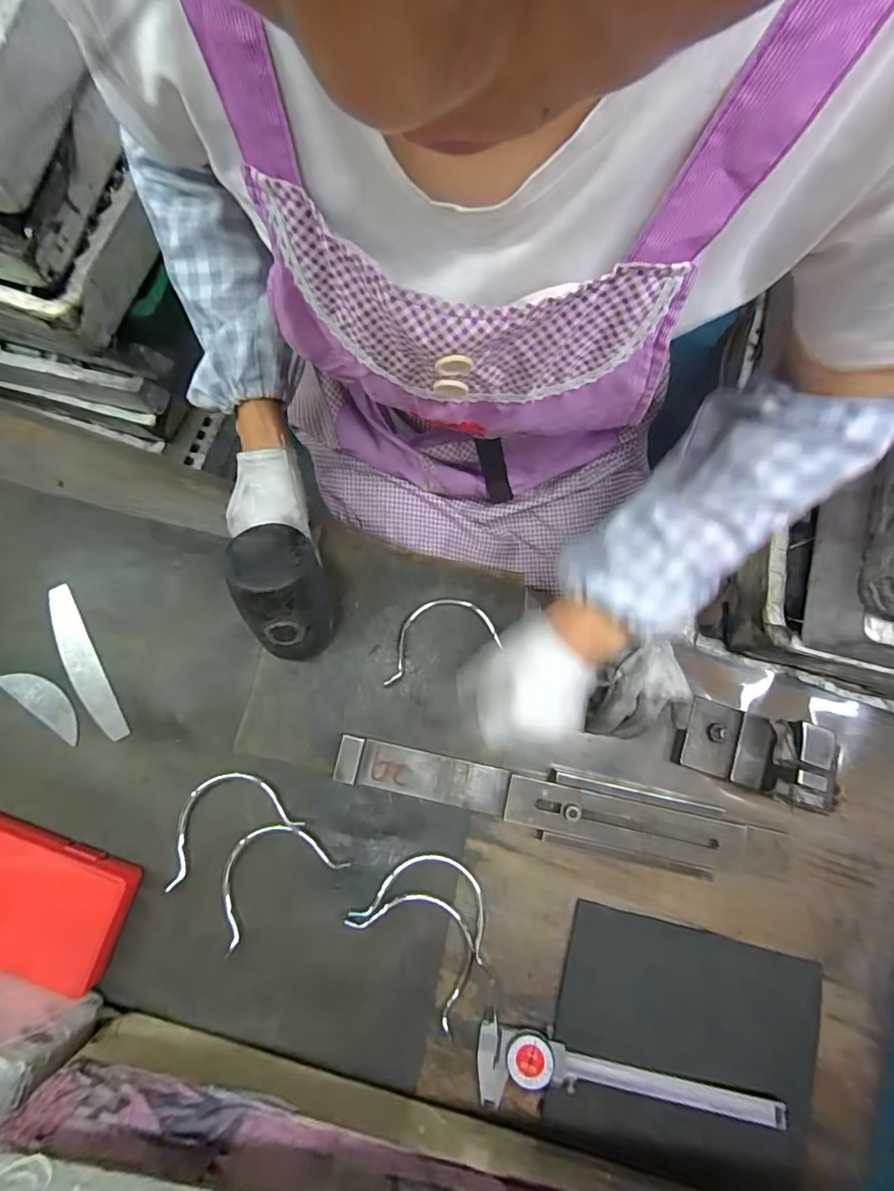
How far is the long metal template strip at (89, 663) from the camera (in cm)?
48.0
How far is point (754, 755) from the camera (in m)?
0.40
